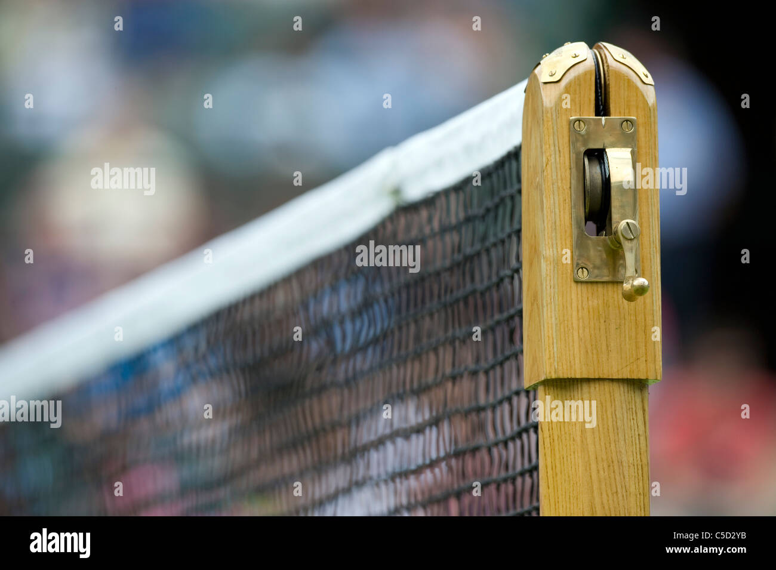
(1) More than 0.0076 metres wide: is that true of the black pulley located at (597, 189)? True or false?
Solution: true
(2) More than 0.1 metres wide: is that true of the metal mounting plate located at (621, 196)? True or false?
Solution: false
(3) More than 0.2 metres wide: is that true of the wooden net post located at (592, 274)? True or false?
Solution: false
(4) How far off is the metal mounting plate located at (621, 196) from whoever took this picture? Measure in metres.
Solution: 1.25 metres
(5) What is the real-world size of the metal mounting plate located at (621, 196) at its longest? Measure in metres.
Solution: 0.12 metres
